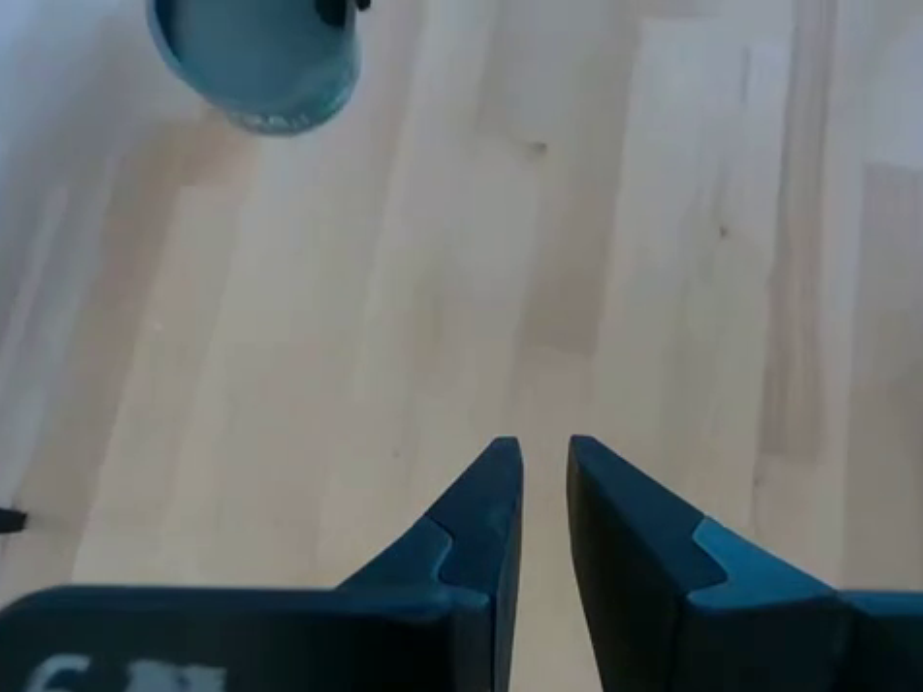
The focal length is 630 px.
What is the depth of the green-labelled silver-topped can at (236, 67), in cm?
21.3
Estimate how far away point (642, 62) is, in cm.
39.9
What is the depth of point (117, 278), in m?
0.41
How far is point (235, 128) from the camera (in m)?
0.42
